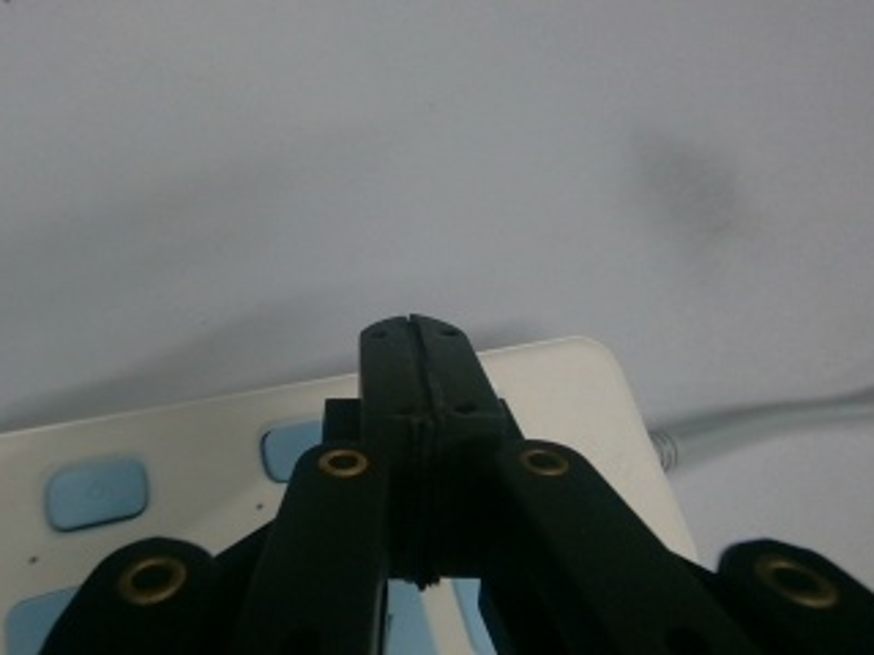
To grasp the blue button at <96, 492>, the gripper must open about 0.5 inches.
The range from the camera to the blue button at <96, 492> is 4.5 inches.
